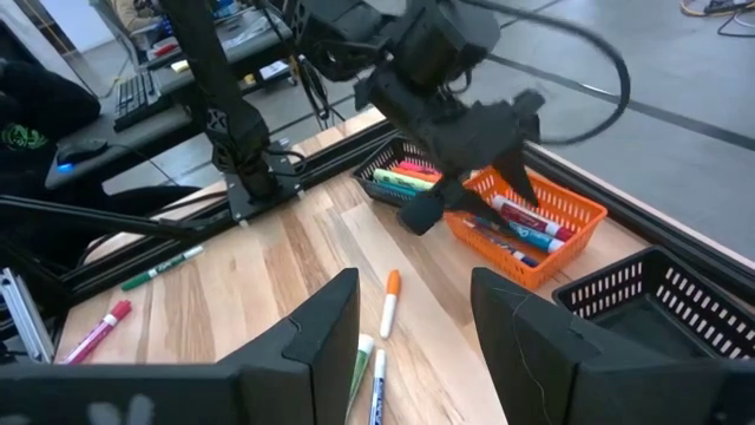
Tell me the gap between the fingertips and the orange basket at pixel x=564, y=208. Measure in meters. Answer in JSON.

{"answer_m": 0.38}

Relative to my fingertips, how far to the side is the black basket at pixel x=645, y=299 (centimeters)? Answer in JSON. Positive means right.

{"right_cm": 24}

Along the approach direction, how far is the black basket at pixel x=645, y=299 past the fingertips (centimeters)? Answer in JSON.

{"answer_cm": 21}

